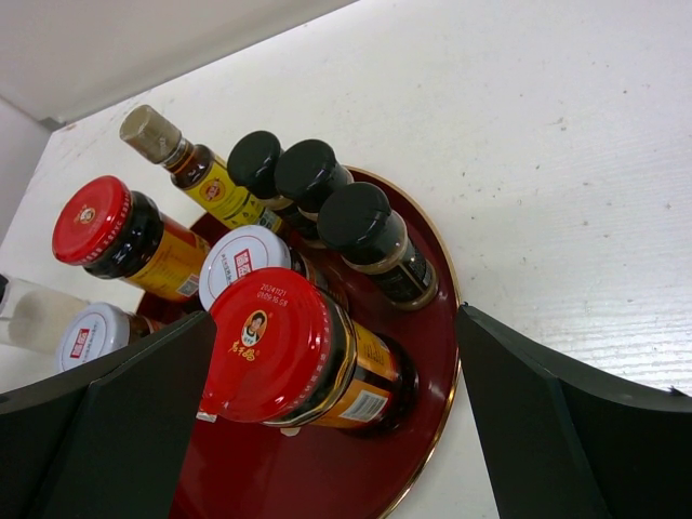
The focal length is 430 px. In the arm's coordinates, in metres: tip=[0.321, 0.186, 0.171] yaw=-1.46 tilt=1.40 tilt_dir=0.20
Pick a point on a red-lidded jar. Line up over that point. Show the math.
Red-lidded jar: pixel (294, 364)
Going straight down, the gripper lands at: (444, 394)
Gap right in the image ≈ -0.023 m
Gap up in the image ≈ -0.010 m (as if seen from straight overhead; perspective puts the point's pixel above the landing spot)
Image right, in the arm's axes = (cos(yaw), sin(yaw)) = (cos(-1.46), sin(-1.46)) = (0.111, -0.994)
Image up, in the arm's axes = (-sin(yaw), cos(yaw)) = (0.994, 0.111)
Move = gap right × image right + gap up × image up = -0.023 × (0.111, -0.994) + (-0.010) × (0.994, 0.111) = (-0.012, 0.022) m
Target = tip + move = (0.321, 0.186) + (-0.012, 0.022) = (0.309, 0.208) m
Distance to move = √((-0.012)² + 0.022²) = 0.025 m
Already lined up (within 0.02 m)? 0.025 ≥ 0.02, so no
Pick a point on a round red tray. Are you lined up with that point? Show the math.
Round red tray: pixel (243, 470)
Going straight down, the gripper lands at: (444, 394)
Gap right in the image ≈ -0.155 m
Gap up in the image ≈ -0.037 m
Image right, in the arm's axes = (cos(yaw), sin(yaw)) = (cos(-1.46), sin(-1.46)) = (0.111, -0.994)
Image up, in the arm's axes = (-sin(yaw), cos(yaw)) = (0.994, 0.111)
Move = gap right × image right + gap up × image up = -0.155 × (0.111, -0.994) + (-0.037) × (0.994, 0.111) = (-0.054, 0.150) m
Target = tip + move = (0.321, 0.186) + (-0.054, 0.150) = (0.267, 0.336) m
Distance to move = √((-0.054)² + 0.150²) = 0.159 m
Lined up (within 0.02 m)? 0.159 ≥ 0.02, so no
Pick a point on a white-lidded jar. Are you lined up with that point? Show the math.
White-lidded jar: pixel (251, 248)
Going straight down, the gripper lands at: (444, 394)
Gap right in the image ≈ -0.082 m
Gap up in the image ≈ 0.077 m
Image right, in the arm's axes = (cos(yaw), sin(yaw)) = (cos(-1.46), sin(-1.46)) = (0.111, -0.994)
Image up, in the arm's axes = (-sin(yaw), cos(yaw)) = (0.994, 0.111)
Move = gap right × image right + gap up × image up = -0.082 × (0.111, -0.994) + 0.077 × (0.994, 0.111) = (0.067, 0.090) m
Target = tip + move = (0.321, 0.186) + (0.067, 0.090) = (0.388, 0.276) m
Distance to move = √(0.067² + 0.090²) = 0.112 m
Lined up (within 0.02 m)? 0.112 ≥ 0.02, so no
